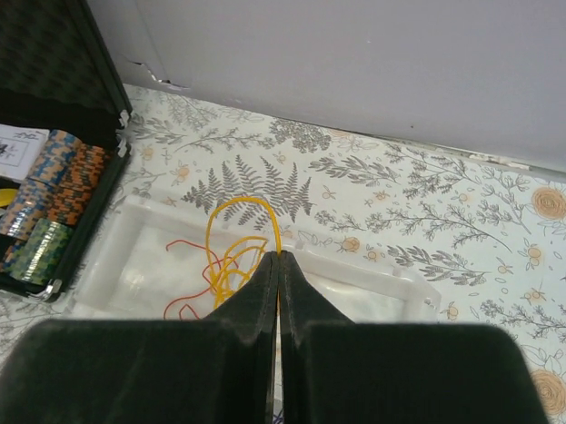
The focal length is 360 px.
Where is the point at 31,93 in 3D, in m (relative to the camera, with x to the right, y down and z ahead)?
(-0.316, -0.149, 0.444)

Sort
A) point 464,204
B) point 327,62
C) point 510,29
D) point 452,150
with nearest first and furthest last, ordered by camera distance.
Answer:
point 510,29, point 327,62, point 464,204, point 452,150

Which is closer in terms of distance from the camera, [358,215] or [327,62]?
[327,62]

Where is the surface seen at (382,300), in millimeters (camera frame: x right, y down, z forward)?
(106, 94, 377)

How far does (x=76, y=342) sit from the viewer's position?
0.033m

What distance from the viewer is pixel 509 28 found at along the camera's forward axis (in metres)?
0.290

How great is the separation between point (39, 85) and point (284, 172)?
31.5cm

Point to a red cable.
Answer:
(175, 241)

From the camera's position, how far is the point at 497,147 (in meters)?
0.426

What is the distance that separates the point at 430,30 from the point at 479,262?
243 millimetres

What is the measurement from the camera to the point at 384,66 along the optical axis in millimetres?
363

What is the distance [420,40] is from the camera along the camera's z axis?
1.063 feet

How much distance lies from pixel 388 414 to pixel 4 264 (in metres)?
0.467

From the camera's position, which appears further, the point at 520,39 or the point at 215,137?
the point at 215,137

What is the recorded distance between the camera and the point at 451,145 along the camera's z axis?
0.443m

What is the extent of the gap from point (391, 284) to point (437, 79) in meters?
0.211

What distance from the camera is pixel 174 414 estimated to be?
29mm

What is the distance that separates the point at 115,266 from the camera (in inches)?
15.36
